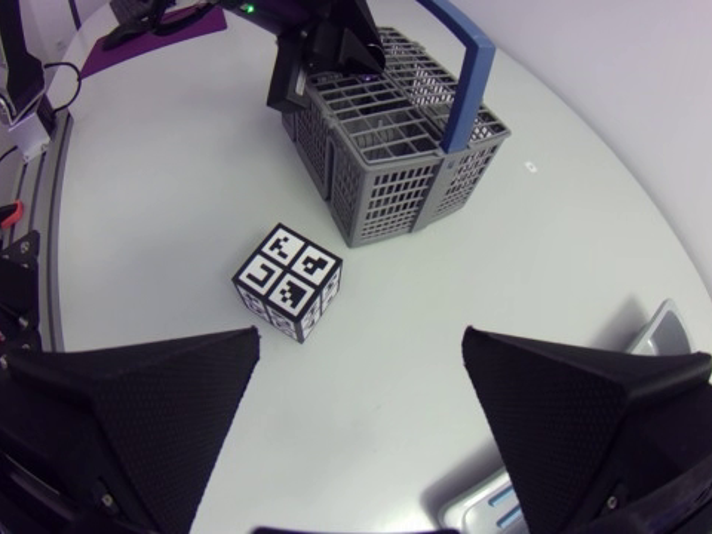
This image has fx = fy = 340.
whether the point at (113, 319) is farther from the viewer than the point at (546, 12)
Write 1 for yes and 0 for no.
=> 0
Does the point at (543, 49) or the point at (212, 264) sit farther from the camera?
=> point at (543, 49)
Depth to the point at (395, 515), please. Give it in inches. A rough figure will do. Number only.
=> 9
